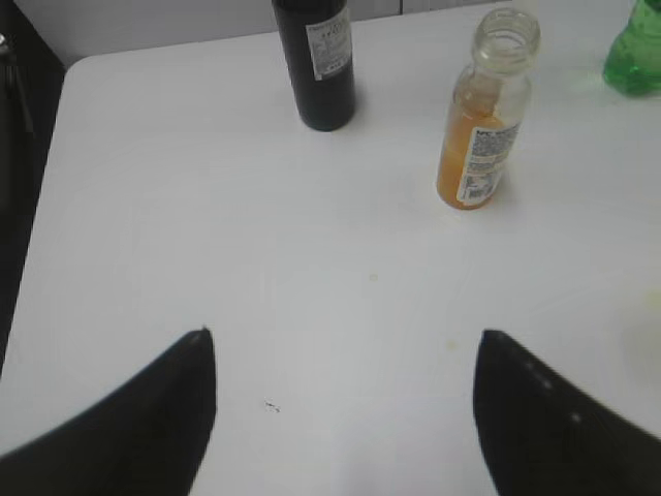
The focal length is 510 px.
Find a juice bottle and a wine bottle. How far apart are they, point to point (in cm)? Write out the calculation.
Juice bottle: at (492, 90), depth ~ 31.5 cm
Wine bottle: at (315, 26), depth ~ 38.6 cm
Difference across the image ~ 13.1 cm
Depth difference = 38.6 - 31.5 = 7.1 cm
Distance = sqrt(difference across the image**2 + depth difference**2) = sqrt(13.1**2 + 7.1**2) = 14.9 cm
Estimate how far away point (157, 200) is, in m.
0.481
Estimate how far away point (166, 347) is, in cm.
41.7
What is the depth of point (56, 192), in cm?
49.4
